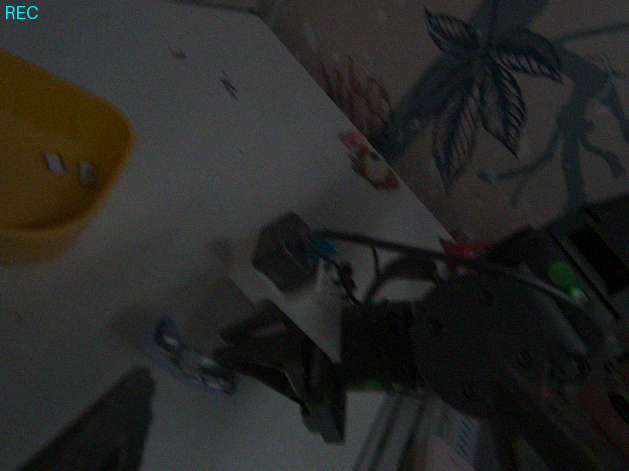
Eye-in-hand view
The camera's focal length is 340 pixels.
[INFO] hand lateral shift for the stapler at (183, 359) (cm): 11.5 to the left
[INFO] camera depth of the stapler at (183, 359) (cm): 29.3
